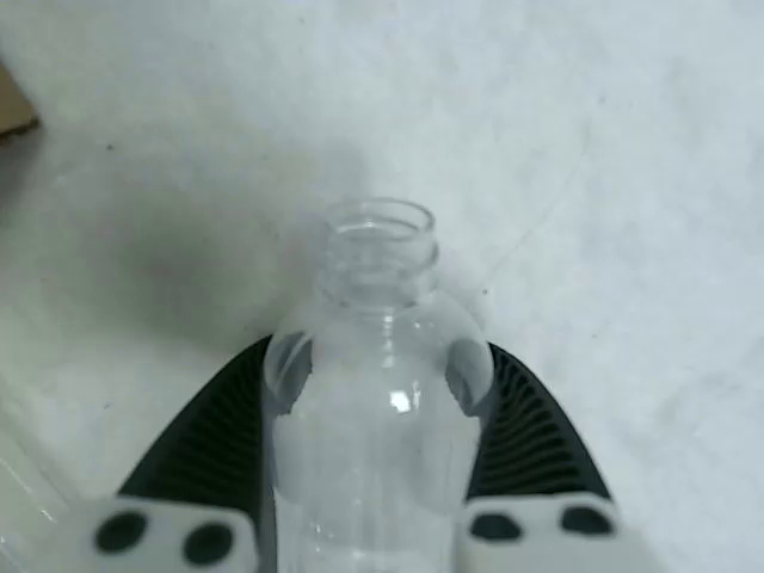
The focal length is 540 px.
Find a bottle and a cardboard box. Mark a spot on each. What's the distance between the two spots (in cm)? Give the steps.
Bottle: at (377, 367), depth ≈ 12.0 cm
Cardboard box: at (17, 112), depth ≈ 11.2 cm
Difference in the image plane ≈ 9.2 cm
Depth difference = 12.0 - 11.2 = 0.8 cm
Straight-line distance = √(difference in the image plane² + depth difference²) = √(9.2² + 0.8²) = 9.2 cm
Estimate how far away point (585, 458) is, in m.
0.094
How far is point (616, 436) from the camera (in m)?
0.145
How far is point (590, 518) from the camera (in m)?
0.078
